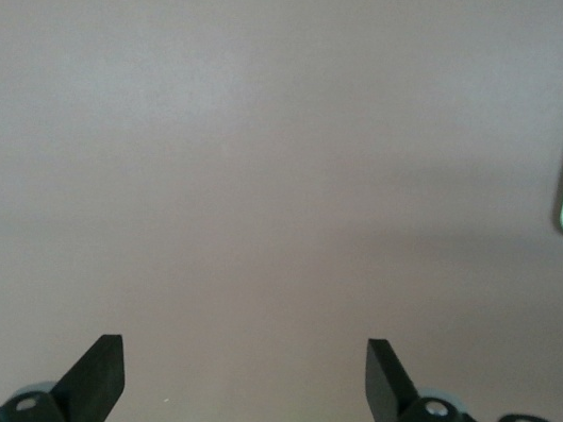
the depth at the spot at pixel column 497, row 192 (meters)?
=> It's 0.586 m away.
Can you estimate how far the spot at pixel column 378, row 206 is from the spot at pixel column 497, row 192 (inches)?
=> Approximately 6.6 in.
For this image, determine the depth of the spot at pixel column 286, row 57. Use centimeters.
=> Maybe 56.4 cm.
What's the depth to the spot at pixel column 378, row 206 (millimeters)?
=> The camera is 599 mm from the spot at pixel column 378, row 206.
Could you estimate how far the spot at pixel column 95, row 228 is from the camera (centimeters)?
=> Approximately 62.7 cm.
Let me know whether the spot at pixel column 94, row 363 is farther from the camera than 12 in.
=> No
